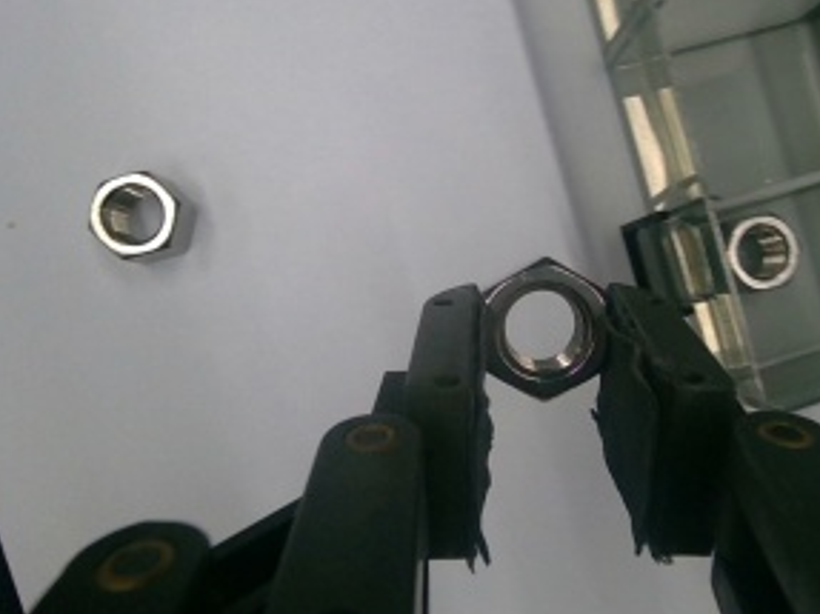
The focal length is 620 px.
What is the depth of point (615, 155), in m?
0.177
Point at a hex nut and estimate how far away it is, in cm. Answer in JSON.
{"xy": [132, 189], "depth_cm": 15.9}
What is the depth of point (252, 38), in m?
0.167
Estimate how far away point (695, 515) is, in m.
0.073
